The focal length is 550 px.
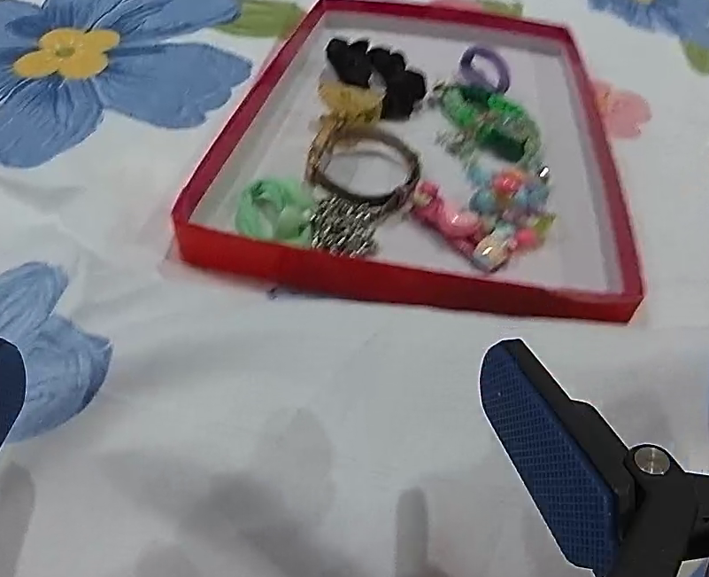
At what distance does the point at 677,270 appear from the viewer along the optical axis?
264 millimetres

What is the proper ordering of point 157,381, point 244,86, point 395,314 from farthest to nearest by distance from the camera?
point 244,86 → point 395,314 → point 157,381

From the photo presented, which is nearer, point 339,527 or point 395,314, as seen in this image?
point 339,527

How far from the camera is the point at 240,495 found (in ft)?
0.48

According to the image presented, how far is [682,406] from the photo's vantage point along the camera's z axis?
18.3cm

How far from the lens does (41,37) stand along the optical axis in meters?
0.35

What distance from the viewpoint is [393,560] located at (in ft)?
0.48

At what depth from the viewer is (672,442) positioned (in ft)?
0.58

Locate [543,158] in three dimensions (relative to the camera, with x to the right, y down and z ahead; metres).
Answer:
(0.118, -0.074, 0.316)

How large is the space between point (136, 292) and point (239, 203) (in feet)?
0.30

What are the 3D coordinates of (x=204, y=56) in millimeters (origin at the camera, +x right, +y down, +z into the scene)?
(-105, -164, 352)

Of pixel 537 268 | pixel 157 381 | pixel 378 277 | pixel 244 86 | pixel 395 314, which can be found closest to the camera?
pixel 157 381

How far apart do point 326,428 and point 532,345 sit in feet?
0.27

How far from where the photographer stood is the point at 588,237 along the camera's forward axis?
0.27 m

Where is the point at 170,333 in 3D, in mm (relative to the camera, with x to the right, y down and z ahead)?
(-59, 16, 171)

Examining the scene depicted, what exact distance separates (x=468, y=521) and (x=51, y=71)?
0.38m

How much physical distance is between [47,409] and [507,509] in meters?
0.14

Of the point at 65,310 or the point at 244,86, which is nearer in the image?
the point at 65,310

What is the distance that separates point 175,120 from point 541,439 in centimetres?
28.6

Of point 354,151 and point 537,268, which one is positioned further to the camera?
point 354,151

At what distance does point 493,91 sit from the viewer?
340 millimetres

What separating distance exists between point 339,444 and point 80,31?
38.1 centimetres

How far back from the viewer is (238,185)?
0.28 metres
